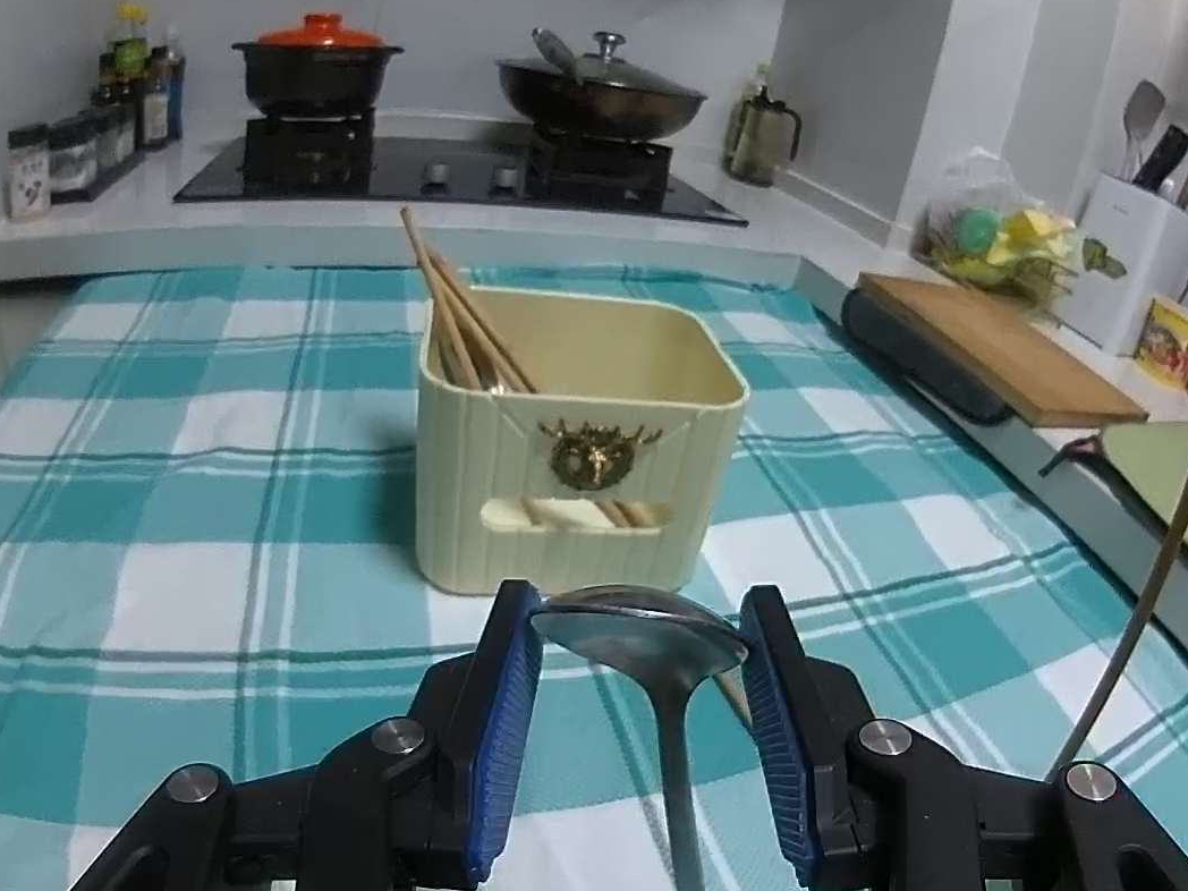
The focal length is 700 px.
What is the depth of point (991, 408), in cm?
57.7
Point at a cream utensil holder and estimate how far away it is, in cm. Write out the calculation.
Location: (638, 415)
Endpoints: (418, 439), (733, 447)
Span in pixels = sqrt((733 - 418)^2 + (447 - 439)^2) = 315 px
True span ≈ 15.1 cm
Depth = focal length * true span / span in pixels = 700 * 15.1 / 315 = 33.6 cm
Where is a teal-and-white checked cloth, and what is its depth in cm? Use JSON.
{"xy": [160, 563], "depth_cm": 31.4}
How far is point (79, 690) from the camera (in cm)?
23.4
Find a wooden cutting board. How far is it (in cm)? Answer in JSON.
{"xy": [984, 333], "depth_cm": 67.8}
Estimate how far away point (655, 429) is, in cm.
32.2
